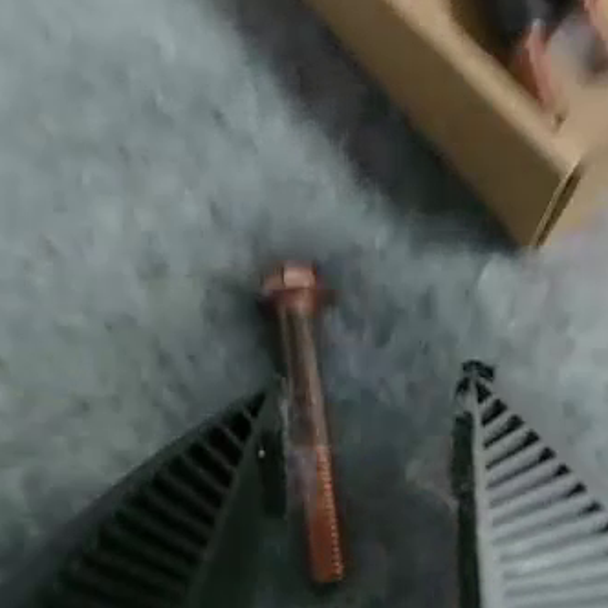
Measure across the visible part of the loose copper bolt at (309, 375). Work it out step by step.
True span: about 7.6 cm
Endpoints: (290, 262), (343, 576)
Apparent span = sqrt((343 - 290)^2 + (576 - 262)^2) = 318 px
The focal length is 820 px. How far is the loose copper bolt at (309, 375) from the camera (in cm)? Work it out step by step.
Distance = focal length * true span / apparent span = 820 * 7.6 / 318 = 19.6 cm
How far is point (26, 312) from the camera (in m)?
0.213
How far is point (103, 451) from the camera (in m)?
0.196
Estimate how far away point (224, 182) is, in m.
0.235
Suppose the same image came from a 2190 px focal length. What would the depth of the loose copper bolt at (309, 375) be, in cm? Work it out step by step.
Distance = focal length * true span / apparent span = 2190 * 7.6 / 318 = 52.3 cm
